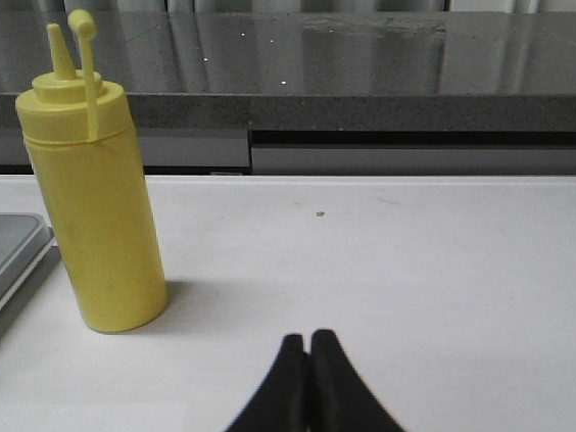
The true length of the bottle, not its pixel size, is 20cm.
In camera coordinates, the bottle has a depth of 28cm.
